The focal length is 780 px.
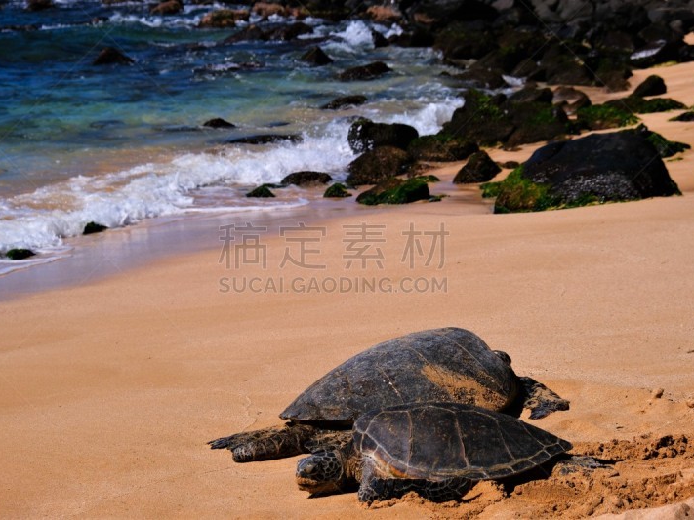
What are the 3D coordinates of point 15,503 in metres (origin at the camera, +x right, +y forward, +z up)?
(-1.63, 3.82, -1.20)

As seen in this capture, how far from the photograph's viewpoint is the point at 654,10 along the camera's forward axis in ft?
81.9

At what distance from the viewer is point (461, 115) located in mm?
14439

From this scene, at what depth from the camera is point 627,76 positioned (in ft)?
58.8

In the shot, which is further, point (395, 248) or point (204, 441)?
point (395, 248)

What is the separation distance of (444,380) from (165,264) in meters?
4.51

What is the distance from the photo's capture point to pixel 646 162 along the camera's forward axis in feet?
28.5

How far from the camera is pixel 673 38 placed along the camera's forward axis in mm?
21225

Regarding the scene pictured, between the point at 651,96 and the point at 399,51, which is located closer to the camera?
the point at 651,96

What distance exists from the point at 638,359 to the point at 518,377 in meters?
0.77

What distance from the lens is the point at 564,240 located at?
7.23 metres

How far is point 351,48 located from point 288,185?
15.7m

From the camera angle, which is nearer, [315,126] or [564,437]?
[564,437]

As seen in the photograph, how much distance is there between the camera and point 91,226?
372 inches

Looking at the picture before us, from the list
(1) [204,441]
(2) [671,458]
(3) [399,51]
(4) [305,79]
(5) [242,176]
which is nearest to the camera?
(2) [671,458]

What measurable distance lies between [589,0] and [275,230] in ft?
73.1

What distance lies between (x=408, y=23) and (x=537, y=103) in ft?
54.8

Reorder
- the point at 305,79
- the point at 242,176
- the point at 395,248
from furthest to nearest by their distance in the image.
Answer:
1. the point at 305,79
2. the point at 242,176
3. the point at 395,248

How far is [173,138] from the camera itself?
47.8 ft

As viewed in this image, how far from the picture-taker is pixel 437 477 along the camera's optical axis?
3459 millimetres

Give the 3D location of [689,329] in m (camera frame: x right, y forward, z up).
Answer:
(2.20, 5.07, -0.45)

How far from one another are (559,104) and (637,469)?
12.4m

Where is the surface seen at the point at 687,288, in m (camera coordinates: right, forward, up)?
(2.48, 5.76, -0.21)
